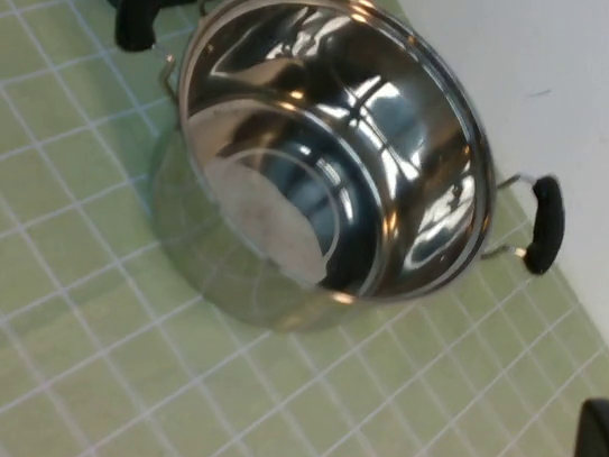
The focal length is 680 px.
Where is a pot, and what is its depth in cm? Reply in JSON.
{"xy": [325, 186], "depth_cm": 56.2}
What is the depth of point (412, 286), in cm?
45.6
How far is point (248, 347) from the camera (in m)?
0.49
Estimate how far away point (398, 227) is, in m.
0.56
